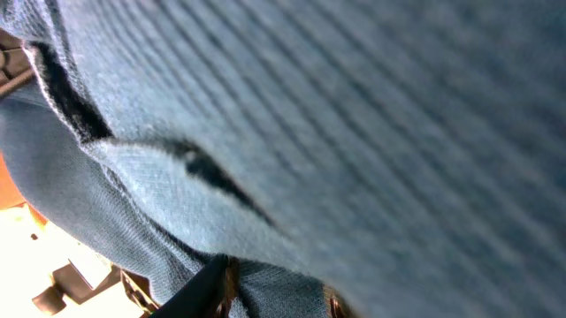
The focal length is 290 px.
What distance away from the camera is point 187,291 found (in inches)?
2.48
